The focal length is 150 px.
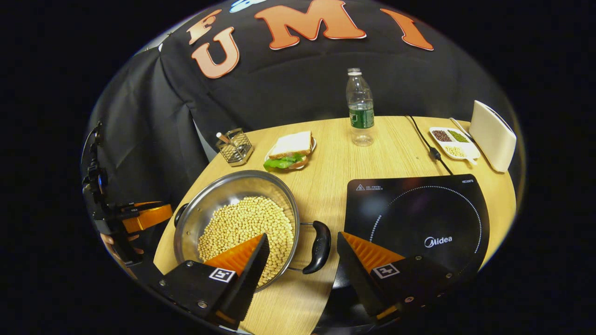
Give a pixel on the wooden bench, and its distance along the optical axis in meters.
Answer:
(326, 163), 0.354 meters

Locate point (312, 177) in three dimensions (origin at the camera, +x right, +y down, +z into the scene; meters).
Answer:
(0.030, 0.016, 0.334)

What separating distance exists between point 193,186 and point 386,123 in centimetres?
71.3

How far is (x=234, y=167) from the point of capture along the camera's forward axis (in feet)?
1.49

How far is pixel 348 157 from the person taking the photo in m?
0.35

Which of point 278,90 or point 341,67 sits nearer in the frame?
point 341,67

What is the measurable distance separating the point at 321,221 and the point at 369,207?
0.09 meters

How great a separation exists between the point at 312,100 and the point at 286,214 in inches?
20.34

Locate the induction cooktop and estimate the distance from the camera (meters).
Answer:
(419,218), 0.146 meters

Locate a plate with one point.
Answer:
(314, 145)

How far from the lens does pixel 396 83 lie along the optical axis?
0.38m

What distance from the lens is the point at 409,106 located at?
1.385 feet

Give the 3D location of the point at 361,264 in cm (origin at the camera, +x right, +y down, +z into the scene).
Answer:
(4.5, 7.7, 8.1)

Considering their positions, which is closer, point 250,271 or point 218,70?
point 250,271

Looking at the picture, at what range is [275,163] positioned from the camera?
352 mm

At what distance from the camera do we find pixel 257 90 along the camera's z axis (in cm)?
51.7

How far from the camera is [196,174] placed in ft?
2.42

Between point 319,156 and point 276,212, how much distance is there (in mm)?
200

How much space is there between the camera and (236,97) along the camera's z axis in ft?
1.78

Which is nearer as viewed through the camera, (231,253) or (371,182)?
(231,253)
